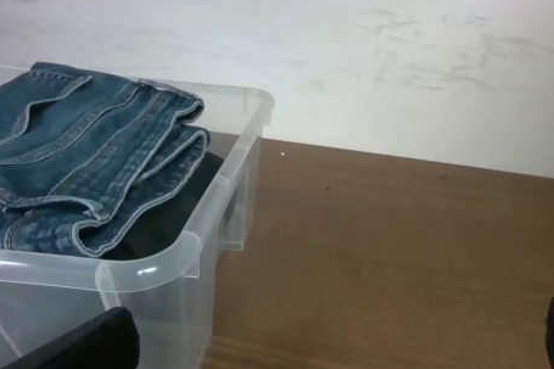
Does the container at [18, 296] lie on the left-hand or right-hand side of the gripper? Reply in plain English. Left, as far as I can tell.
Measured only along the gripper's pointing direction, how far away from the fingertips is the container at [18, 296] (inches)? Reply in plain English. About 2.8 inches, forward only.
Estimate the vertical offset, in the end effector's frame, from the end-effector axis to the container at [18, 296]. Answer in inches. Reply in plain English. The TCP, moving up or down in the gripper frame to center on the container at [18, 296], needs to go 2.1 inches down.
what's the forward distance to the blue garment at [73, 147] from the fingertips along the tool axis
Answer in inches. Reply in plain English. That'd be 7.5 inches.
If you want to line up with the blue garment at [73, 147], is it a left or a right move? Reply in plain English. I'd say left.
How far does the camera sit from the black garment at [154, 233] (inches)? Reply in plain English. It's 10.0 inches away.
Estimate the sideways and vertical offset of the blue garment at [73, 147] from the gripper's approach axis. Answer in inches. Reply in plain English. It's 7.1 inches left and 0.9 inches down in the gripper's frame.
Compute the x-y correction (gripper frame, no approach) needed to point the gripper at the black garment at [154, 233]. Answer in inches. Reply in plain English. You'd move 4.4 inches left and 2.5 inches down.
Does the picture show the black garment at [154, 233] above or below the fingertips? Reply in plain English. In the picture, the black garment at [154, 233] is above the fingertips.
